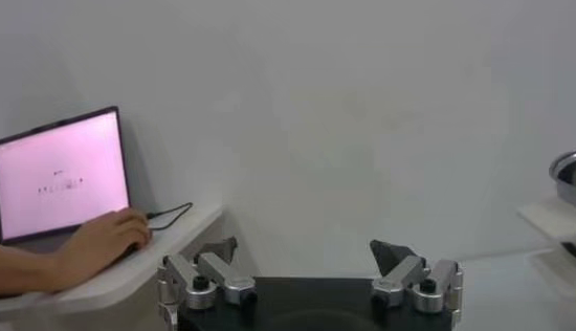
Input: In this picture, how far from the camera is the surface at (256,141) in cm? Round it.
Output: The depth is 68cm.
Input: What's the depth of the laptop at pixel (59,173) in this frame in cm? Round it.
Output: Roughly 74cm.
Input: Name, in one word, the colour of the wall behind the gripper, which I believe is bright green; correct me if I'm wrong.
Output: White
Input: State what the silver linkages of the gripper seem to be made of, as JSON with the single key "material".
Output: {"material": "metal"}
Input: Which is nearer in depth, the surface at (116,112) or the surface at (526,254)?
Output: Pretty sure it's the surface at (526,254).
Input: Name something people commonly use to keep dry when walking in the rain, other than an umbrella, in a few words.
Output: A raincoat
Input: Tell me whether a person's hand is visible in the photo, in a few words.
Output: Yes, a hand is visible.
